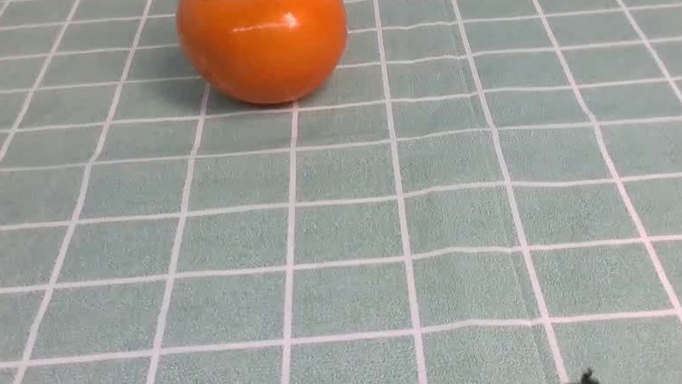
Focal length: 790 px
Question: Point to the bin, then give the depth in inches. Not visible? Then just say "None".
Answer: None

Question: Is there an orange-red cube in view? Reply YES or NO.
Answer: NO.

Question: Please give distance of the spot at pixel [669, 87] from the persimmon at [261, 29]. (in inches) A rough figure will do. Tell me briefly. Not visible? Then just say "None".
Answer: roughly 8 in

